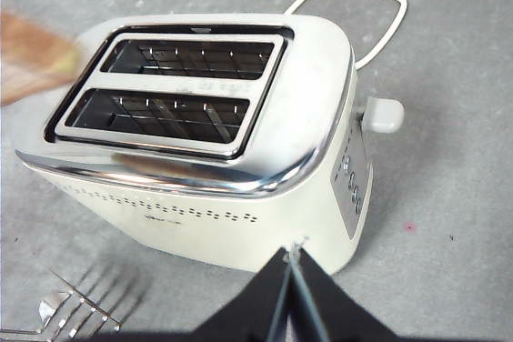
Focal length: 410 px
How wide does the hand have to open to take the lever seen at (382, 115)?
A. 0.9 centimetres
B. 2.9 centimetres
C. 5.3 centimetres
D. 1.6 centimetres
B
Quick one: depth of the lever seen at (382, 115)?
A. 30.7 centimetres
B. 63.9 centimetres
A
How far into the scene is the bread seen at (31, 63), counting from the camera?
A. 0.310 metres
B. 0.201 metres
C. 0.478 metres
B
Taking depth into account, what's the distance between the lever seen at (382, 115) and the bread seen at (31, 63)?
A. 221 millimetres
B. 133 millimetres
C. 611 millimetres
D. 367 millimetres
A
